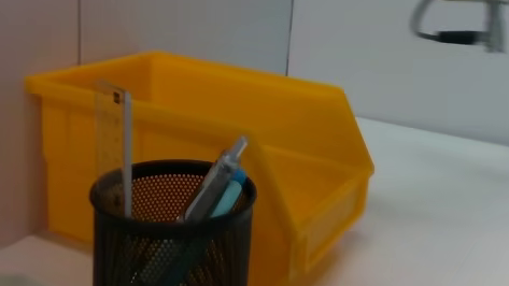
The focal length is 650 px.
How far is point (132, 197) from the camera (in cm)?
36.3
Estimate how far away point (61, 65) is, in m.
0.494
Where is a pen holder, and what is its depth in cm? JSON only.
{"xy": [168, 277], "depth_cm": 31.0}
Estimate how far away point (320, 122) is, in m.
0.525
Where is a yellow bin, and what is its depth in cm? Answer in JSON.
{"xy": [307, 159], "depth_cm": 53.0}
